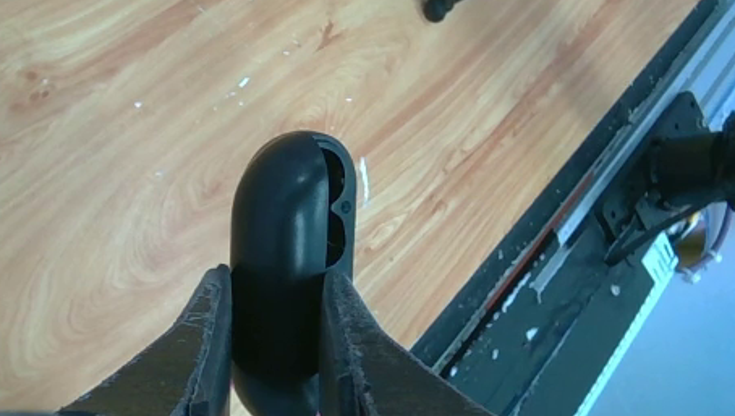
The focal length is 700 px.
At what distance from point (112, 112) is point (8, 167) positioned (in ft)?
0.207

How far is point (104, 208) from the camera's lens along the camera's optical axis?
0.362 metres

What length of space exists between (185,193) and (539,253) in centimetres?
30.9

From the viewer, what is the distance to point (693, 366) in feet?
2.280

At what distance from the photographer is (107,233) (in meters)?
0.362

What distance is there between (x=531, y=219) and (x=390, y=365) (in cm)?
50.0

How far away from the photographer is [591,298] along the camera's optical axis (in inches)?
23.84

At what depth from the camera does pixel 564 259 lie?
1.954 feet

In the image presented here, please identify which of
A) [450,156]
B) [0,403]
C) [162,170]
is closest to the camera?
[0,403]

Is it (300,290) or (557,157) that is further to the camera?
(557,157)

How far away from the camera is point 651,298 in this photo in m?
0.661

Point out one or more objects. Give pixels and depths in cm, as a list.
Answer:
- black shell (284, 212): 14.1 cm

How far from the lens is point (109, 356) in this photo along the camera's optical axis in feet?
1.172

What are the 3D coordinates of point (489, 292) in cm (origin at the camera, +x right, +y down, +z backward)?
(9.0, 6.3, -54.3)

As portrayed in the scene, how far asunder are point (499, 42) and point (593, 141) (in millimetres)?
137

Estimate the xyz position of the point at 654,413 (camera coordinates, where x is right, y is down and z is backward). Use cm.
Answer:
(25.2, 18.2, -65.1)

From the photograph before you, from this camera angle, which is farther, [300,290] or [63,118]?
[63,118]

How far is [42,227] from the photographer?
0.341 m
